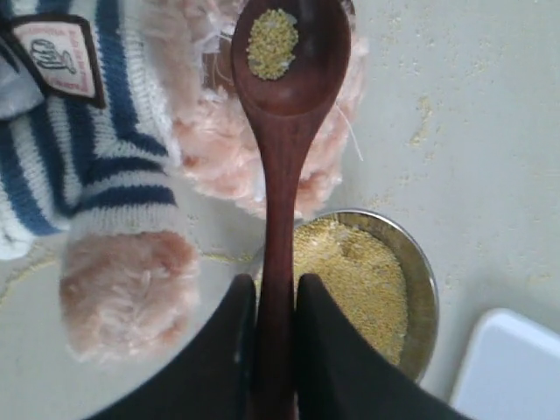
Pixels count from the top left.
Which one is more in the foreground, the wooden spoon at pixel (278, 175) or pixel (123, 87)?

wooden spoon at pixel (278, 175)

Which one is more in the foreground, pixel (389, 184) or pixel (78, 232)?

pixel (78, 232)

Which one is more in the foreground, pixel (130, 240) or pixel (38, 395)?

pixel (130, 240)

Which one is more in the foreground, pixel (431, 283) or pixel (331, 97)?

pixel (331, 97)

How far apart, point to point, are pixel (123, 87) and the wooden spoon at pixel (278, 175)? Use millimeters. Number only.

78

